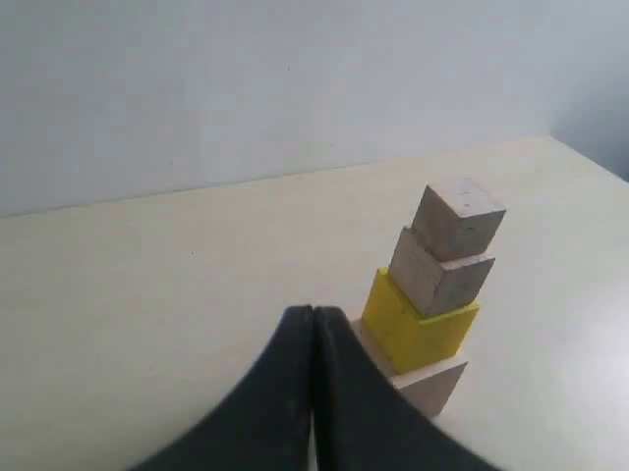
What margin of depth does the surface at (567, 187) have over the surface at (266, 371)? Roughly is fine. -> About 76 cm
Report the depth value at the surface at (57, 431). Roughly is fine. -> About 39 cm
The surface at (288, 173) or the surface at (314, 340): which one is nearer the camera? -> The surface at (314, 340)
